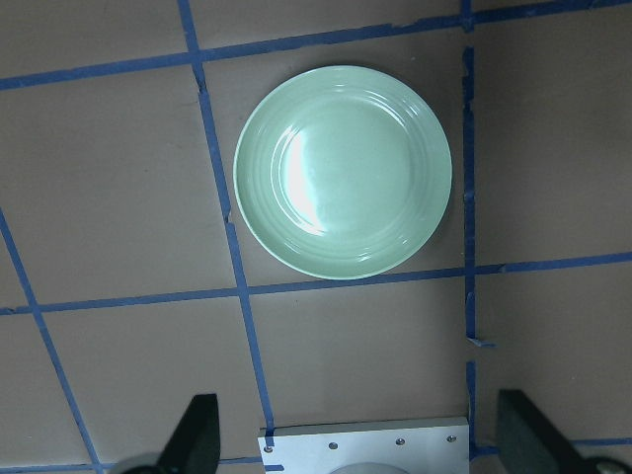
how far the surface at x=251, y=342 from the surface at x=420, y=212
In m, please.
0.235 m
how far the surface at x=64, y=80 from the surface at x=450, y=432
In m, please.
0.542 m
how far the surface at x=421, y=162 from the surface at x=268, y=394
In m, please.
0.319 m
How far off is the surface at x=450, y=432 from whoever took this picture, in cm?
52.4 cm
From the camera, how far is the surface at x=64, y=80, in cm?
42.1 cm
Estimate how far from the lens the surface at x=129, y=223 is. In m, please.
0.470 m
